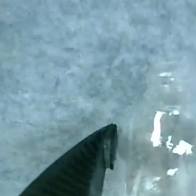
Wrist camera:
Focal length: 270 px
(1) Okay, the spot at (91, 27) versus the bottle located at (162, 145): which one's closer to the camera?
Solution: The spot at (91, 27).
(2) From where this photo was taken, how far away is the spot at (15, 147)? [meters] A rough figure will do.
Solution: 0.16 meters.
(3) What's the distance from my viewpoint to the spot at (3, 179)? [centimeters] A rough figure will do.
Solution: 18 centimeters.
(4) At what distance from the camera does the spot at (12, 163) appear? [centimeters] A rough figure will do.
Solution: 17 centimeters.
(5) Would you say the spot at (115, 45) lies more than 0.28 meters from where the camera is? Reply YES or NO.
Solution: NO.
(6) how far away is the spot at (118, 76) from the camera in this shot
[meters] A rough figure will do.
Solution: 0.13 meters.
